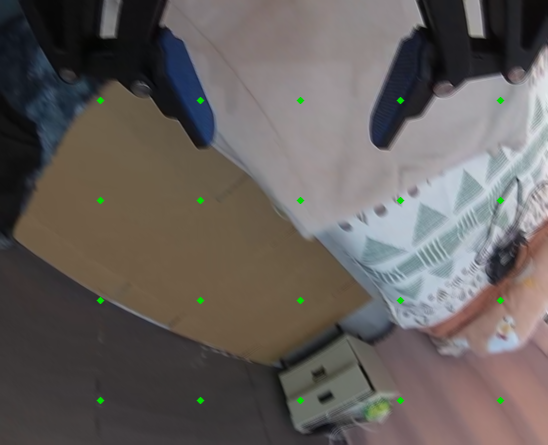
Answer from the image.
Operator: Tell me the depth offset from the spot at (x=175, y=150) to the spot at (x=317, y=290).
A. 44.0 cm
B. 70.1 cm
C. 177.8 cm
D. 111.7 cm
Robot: A
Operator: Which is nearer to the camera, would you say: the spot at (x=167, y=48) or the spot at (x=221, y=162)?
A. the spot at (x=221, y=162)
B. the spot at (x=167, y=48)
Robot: B
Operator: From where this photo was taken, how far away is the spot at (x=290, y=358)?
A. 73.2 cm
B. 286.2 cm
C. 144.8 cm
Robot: C
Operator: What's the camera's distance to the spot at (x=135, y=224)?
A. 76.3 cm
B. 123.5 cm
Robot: A
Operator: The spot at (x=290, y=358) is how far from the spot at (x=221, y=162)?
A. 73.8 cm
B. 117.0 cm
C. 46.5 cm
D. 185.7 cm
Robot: B
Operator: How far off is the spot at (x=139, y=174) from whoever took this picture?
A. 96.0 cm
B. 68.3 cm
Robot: B
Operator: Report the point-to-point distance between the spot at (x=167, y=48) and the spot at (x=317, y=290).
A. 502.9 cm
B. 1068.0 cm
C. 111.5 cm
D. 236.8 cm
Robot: C
